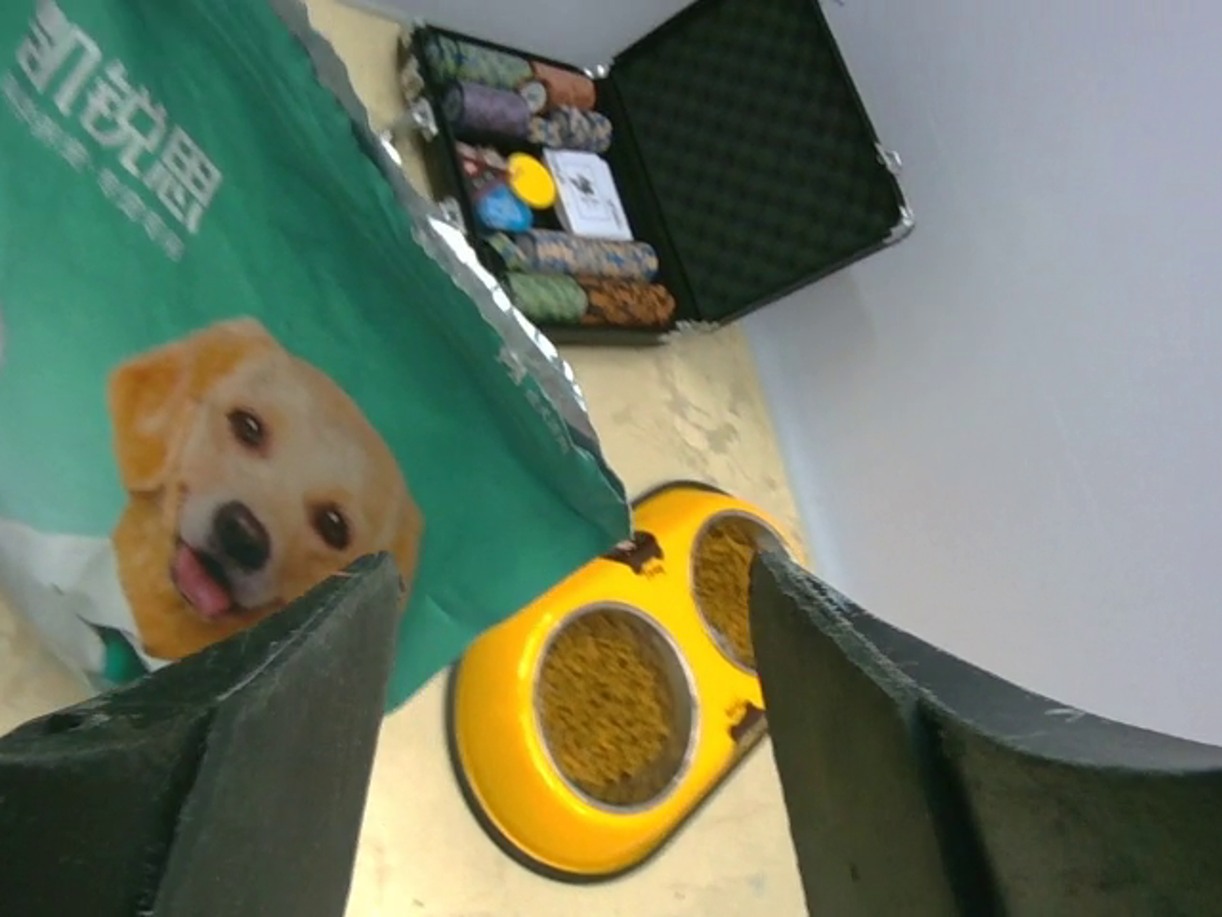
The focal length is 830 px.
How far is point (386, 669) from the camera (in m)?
0.138
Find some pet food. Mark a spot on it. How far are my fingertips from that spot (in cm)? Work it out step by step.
Where the fingertips would meet: pixel (567, 617), depth ≈ 14.8 cm
Pet food: pixel (606, 711), depth ≈ 57.7 cm
Forward = object depth - fingertip depth = 57.7 - 14.8 = 42.9 cm
Right of the fingertips ≈ 2.1 cm
Down from the fingertips ≈ 14.2 cm
Total distance = sqrt(forward^2 + right^2 + down^2) = sqrt(42.9^2 + 2.1^2 + 14.2^2) = 45.2 cm
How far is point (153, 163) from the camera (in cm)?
21.6
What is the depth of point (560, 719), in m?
0.560
